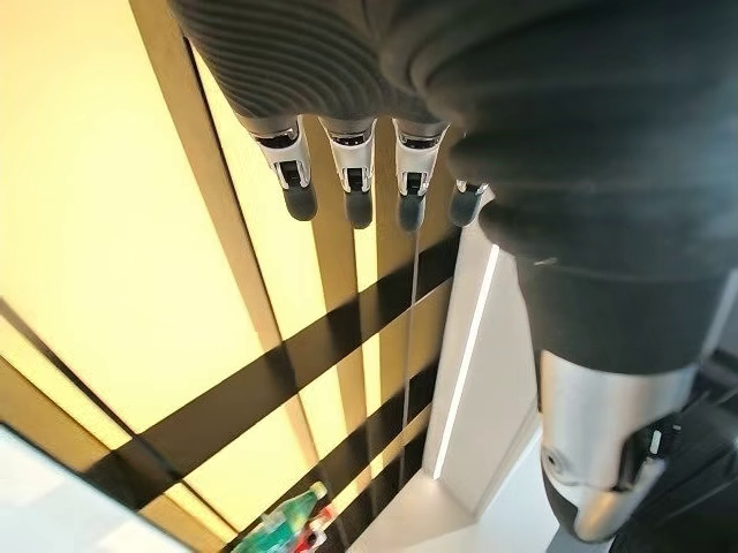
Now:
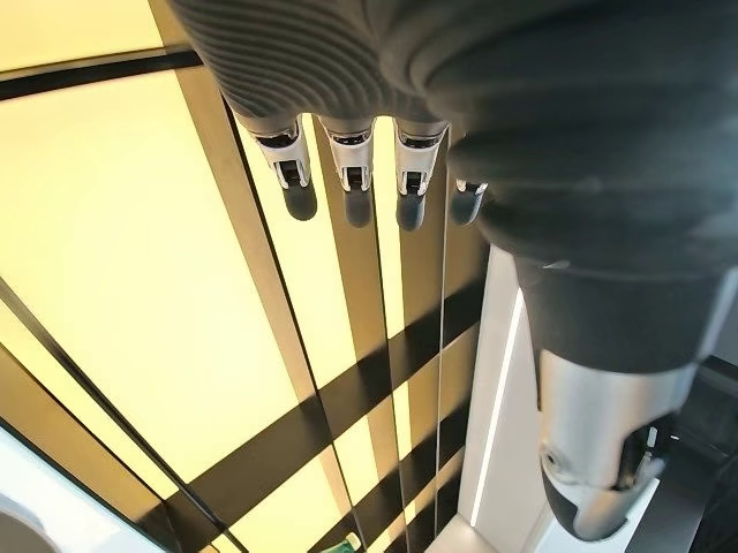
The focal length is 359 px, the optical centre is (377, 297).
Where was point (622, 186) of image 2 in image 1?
on the gripper
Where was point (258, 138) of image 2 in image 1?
on the gripper
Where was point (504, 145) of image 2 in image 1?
on the gripper
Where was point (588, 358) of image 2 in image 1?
on the gripper
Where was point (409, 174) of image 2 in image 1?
on the gripper
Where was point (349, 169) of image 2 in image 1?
on the gripper
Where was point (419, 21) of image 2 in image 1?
on the gripper
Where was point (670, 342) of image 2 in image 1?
on the gripper
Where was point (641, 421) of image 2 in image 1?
on the gripper
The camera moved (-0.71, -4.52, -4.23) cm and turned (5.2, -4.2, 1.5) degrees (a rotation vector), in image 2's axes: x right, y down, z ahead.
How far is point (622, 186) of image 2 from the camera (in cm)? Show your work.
In image 1: it moves with the camera, so can't triangulate
Estimated depth ≈ 5.6 cm
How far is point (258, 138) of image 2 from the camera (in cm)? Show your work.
In image 1: it moves with the camera, so can't triangulate
Estimated depth ≈ 11.9 cm
